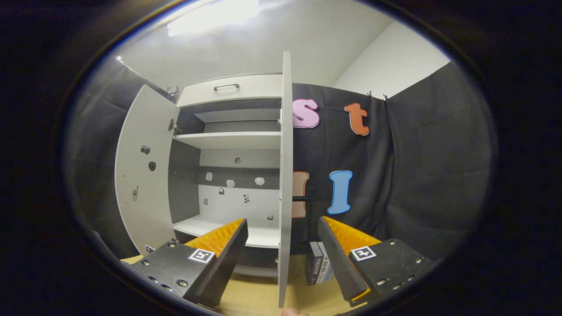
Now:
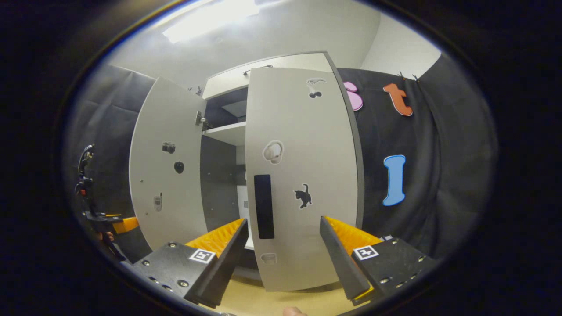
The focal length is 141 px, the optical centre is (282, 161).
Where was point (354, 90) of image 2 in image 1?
[315, 108]
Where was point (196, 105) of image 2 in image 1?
[170, 112]
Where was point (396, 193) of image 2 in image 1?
[341, 204]
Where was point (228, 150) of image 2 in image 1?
[194, 152]
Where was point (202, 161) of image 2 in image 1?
[170, 161]
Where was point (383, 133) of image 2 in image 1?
[334, 150]
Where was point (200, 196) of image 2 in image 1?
[167, 192]
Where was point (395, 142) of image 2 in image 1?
[345, 158]
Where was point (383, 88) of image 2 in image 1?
[345, 108]
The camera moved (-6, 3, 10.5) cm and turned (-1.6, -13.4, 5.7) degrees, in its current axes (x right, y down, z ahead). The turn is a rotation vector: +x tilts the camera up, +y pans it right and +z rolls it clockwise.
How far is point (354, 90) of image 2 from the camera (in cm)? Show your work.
In image 1: (315, 108)
Lens distortion: too large to triangulate
Depth ~ 63.6 cm
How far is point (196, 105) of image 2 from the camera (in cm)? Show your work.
In image 1: (170, 112)
Lens distortion: too large to triangulate
Depth ~ 40.0 cm
